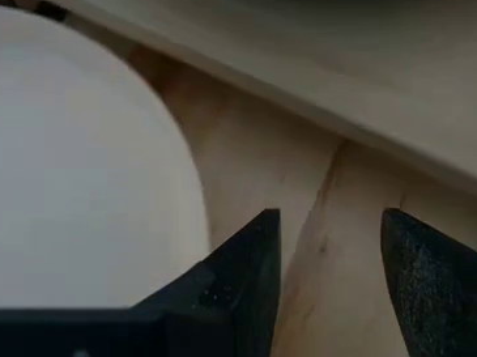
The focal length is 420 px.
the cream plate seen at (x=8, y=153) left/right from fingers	left 4 in
